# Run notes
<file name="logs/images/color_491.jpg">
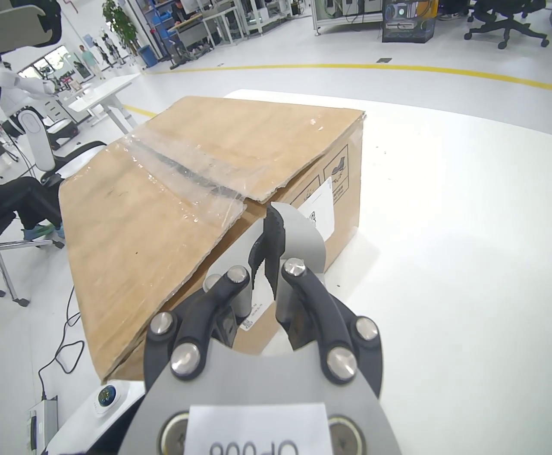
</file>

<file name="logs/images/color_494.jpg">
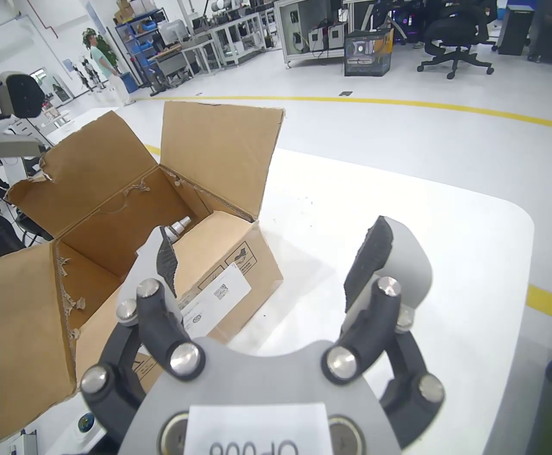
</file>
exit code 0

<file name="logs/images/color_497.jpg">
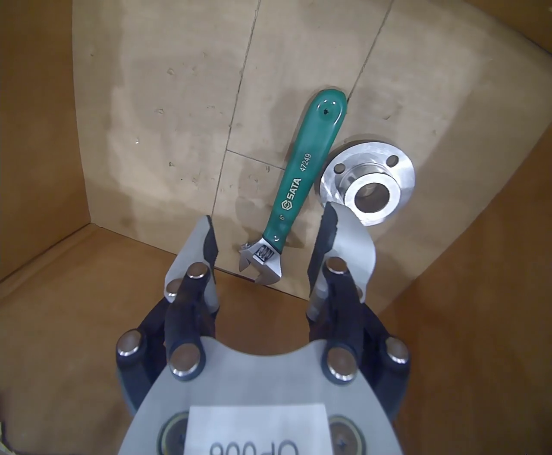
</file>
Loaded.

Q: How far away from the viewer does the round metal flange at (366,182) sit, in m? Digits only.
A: 0.114
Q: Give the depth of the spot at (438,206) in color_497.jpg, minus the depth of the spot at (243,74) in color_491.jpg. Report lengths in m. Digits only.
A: -2.674
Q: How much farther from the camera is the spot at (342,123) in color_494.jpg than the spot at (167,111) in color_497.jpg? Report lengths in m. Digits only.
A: 1.662
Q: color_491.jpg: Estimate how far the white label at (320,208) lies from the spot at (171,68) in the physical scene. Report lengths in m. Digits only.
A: 5.972
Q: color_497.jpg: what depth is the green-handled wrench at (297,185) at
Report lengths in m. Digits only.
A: 0.133
